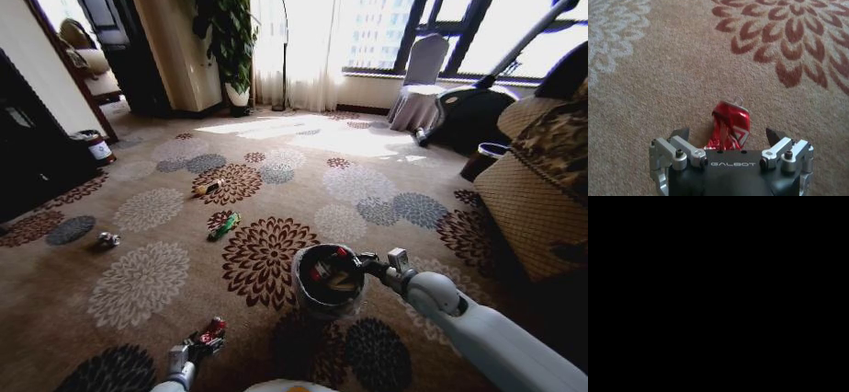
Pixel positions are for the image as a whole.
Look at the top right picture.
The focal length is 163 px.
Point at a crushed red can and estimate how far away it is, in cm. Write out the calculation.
Pixel: (730, 125)
Endpoints: (713, 121), (749, 129)
Size in the image = √((749 − 713)² + (129 − 121)²) = 37 px
True size ≈ 5.6 cm
Depth = focal length × true size / size in the image = 163 × 5.6 / 37 = 24.7 cm
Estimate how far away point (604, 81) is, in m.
0.32
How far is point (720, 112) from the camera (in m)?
0.25
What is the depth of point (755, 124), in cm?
28.3
